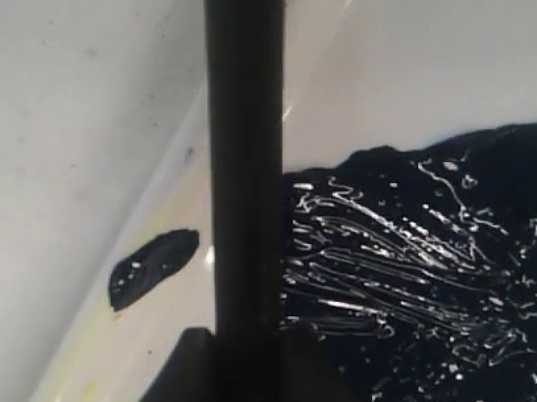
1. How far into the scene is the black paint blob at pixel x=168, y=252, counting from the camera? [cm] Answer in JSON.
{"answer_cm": 15.1}
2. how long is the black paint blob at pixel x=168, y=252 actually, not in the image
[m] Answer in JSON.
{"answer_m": 0.025}
